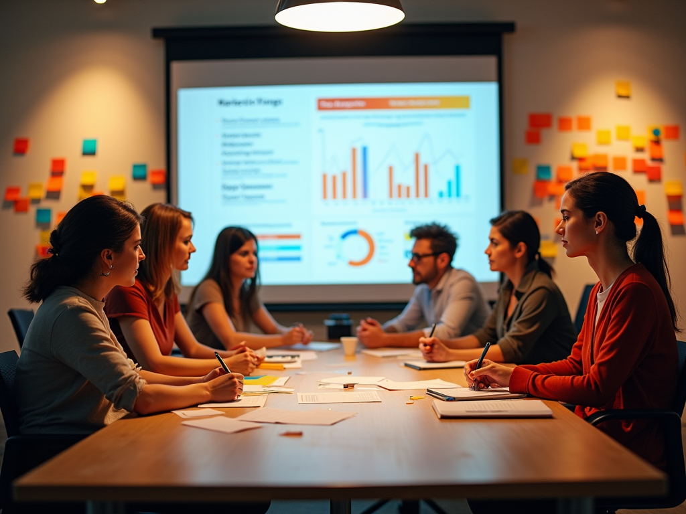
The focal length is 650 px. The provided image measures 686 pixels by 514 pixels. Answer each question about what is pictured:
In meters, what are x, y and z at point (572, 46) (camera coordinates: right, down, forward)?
(1.51, -1.38, 4.30)

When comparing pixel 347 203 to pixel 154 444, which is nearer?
pixel 154 444

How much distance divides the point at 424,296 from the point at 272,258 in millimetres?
1120

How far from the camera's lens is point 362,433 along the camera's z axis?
148 cm

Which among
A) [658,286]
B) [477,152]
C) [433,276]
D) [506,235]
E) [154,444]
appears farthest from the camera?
[477,152]

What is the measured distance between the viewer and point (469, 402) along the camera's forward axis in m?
1.74

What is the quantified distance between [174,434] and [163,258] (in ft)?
3.91

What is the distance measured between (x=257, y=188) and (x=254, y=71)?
2.51ft

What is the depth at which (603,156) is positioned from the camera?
4270mm

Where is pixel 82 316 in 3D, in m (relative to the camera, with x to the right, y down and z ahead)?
(-0.67, 0.15, 1.67)

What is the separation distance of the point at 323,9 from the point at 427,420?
1.66 meters

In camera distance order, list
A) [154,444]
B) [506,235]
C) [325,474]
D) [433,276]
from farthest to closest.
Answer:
[433,276] > [506,235] > [154,444] > [325,474]

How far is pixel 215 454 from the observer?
1311mm

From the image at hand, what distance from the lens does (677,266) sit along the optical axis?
14.2 feet

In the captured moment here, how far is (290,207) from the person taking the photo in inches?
170

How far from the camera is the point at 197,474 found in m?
1.17

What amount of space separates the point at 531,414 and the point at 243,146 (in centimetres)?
313

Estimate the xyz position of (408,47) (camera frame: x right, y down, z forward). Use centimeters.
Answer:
(43, -138, 429)

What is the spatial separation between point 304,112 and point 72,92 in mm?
1552

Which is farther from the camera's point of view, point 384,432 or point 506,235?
point 506,235

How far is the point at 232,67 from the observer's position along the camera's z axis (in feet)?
14.1

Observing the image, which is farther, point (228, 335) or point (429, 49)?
point (429, 49)

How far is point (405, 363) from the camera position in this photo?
2.63 meters
